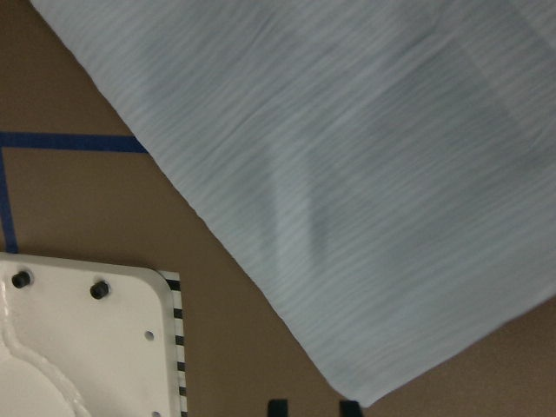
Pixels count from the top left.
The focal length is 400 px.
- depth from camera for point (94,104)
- Approx. 23.6 cm.
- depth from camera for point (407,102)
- Approx. 19.7 cm.
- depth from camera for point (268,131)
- Approx. 21.2 cm.
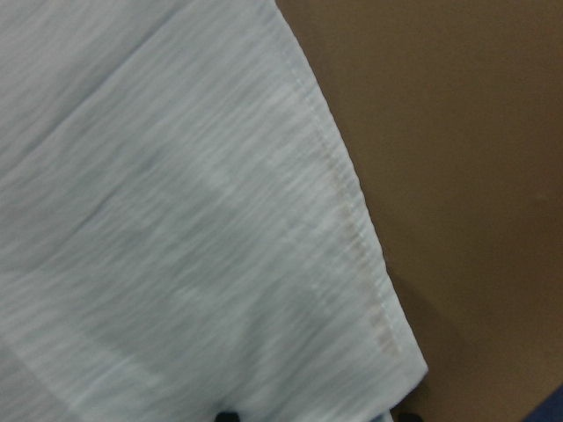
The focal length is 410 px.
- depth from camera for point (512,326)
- Approx. 14.2 cm.
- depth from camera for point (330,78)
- Approx. 15.0 cm.
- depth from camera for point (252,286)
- Approx. 14.4 cm.
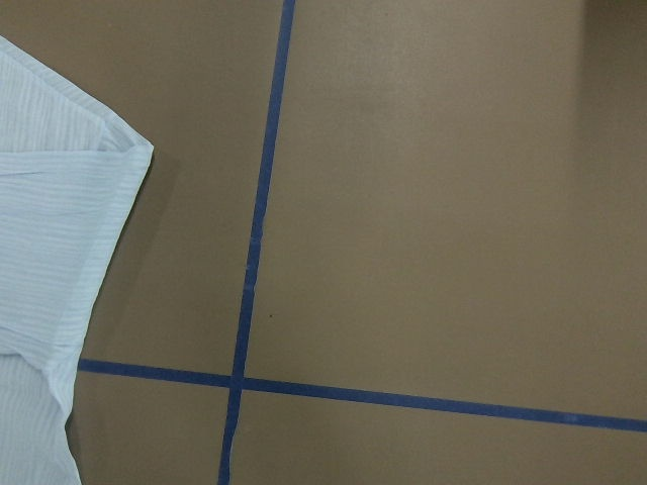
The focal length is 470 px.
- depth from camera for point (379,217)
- Approx. 39.3 cm.
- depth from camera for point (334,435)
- Approx. 38.3 cm.
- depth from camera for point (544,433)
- Approx. 39.0 cm.
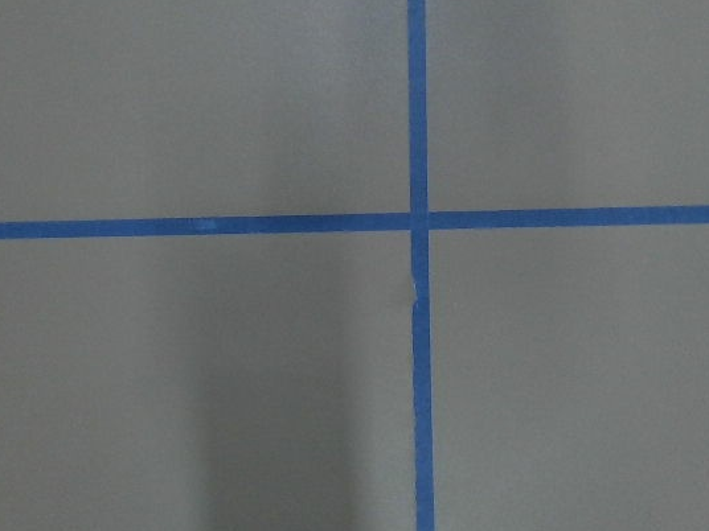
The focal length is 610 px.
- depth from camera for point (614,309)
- Approx. 33.3 cm.
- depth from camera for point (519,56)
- Approx. 33.7 cm.
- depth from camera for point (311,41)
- Approx. 34.6 cm.
